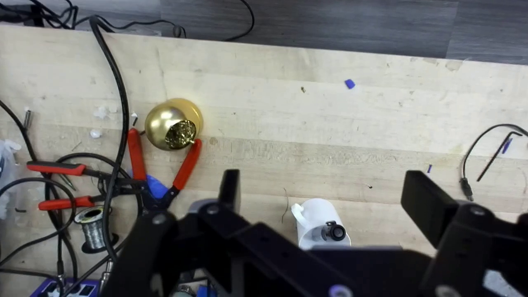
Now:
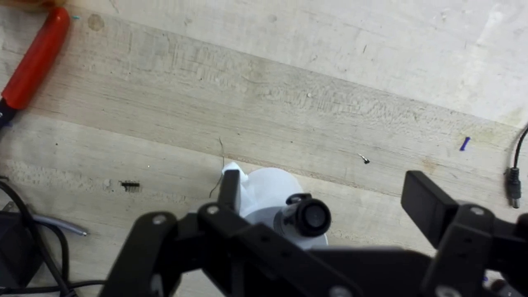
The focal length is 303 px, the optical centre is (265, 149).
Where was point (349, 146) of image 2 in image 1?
[358, 180]
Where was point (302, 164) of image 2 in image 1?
[332, 194]
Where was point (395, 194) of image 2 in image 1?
[393, 203]
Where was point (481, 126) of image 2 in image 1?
[437, 157]
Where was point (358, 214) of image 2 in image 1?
[371, 217]
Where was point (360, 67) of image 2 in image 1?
[357, 138]
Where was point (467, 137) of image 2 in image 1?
[430, 165]
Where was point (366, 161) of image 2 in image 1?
[370, 187]
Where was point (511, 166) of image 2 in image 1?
[462, 176]
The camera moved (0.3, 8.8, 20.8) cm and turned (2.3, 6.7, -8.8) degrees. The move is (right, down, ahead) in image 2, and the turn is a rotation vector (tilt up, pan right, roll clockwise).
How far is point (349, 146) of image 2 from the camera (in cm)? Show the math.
In image 1: (358, 180)
Lens distortion: small
Without the rotation = (358, 180) rotated by (-2.3, -6.7, 8.8) degrees = (314, 202)
Parallax in y = 202 − 146 = 56 px
Pixels from centre = 202 − 149 = 53 px
Depth = (focal length × move down − pixels from centre × move ahead) ÷ parallax = (303 × 8.8 − 53 × 20.8) ÷ 56 = (2666.4 − 1102.4) ÷ 56 = 1564 ÷ 56 = 27.9 cm
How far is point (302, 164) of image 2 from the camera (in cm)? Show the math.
In image 1: (332, 194)
Lens distortion: small
Without the rotation = (332, 194) rotated by (-2.3, -6.7, 8.8) degrees = (288, 213)
Parallax in y = 213 − 164 = 49 px
Pixels from centre = 213 − 149 = 64 px
Depth = (focal length × move down − pixels from centre × move ahead) ÷ parallax = (303 × 8.8 − 64 × 20.8) ÷ 49 = (2666.4 − 1331.2) ÷ 49 = 1335.2 ÷ 49 = 27.2 cm
